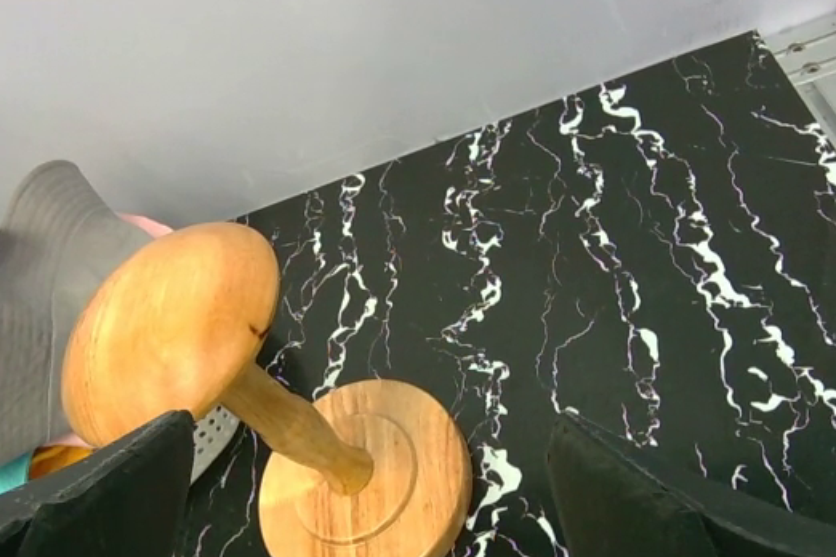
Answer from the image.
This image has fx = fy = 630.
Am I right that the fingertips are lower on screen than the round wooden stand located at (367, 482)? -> No.
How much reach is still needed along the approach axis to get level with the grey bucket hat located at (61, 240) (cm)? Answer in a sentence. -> Looking down the gripper's axis, the fingertips are behind the grey bucket hat located at (61, 240) by 30.1 centimetres.
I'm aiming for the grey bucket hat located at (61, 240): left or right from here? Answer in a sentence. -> To line up with the grey bucket hat located at (61, 240), the gripper must shift left.
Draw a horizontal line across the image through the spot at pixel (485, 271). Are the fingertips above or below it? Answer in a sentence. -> In the image, the fingertips are below the spot at pixel (485, 271).
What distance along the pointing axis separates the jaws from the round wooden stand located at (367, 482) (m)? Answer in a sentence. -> The round wooden stand located at (367, 482) lies ahead of the gripper tips, along the gripper axis, by 0.115 metres.
